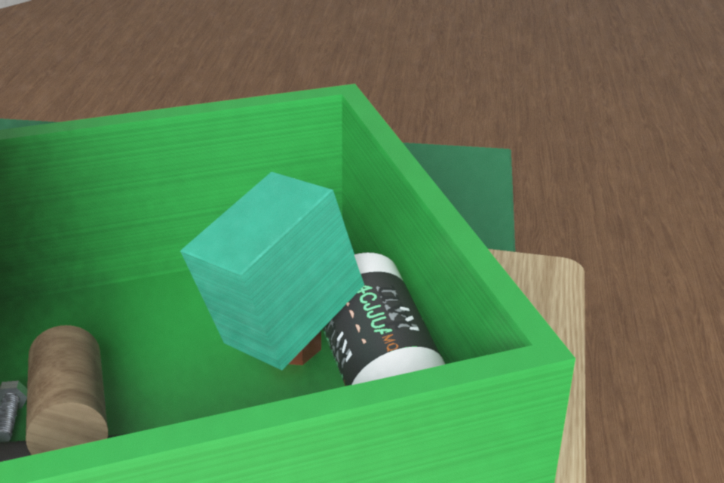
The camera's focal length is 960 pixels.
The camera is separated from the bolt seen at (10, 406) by 54cm.
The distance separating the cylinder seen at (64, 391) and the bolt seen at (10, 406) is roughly 7cm.
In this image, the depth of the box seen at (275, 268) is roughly 45cm.
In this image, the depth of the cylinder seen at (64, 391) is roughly 48cm.
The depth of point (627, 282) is 208cm.
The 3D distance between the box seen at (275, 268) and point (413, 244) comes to 12cm.
